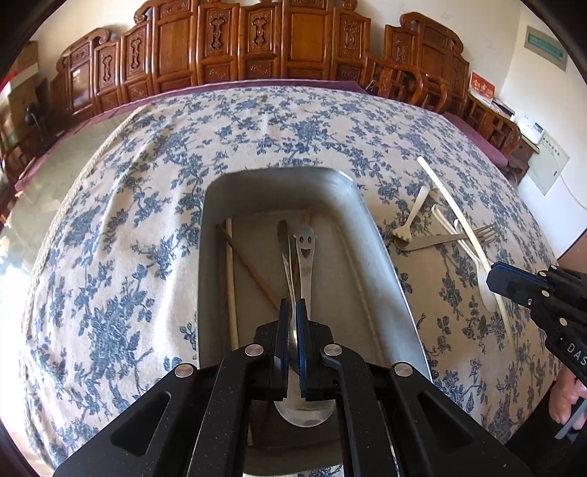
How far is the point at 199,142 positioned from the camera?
0.992 feet

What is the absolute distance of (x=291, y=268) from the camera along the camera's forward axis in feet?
0.614

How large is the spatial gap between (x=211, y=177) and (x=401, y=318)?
0.249 m

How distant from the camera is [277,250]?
19.8 cm

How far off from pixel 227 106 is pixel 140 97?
3.335 feet

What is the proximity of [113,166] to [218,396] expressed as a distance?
39.5cm

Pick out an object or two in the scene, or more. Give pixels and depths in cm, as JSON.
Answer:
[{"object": "metal tray", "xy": [385, 256], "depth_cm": 14.1}, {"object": "smiley-handled utensil", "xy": [305, 252], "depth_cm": 19.5}, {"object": "steel spoon", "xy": [305, 411], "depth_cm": 11.3}, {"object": "flowered counter", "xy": [128, 219], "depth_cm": 20.9}]

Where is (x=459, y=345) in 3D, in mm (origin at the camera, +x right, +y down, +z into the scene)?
(157, 90, 156)

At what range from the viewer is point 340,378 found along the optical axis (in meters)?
0.066

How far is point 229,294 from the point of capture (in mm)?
170

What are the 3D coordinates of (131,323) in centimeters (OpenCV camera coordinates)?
(-13.8, 6.3, 14.9)

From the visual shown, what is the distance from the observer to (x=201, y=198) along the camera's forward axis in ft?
0.765

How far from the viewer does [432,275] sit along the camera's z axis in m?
0.198

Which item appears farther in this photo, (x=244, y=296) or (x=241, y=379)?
(x=244, y=296)

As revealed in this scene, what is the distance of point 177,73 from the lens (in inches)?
31.73

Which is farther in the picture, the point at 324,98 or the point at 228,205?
the point at 324,98

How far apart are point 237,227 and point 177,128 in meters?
0.285

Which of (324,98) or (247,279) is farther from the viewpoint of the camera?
(324,98)
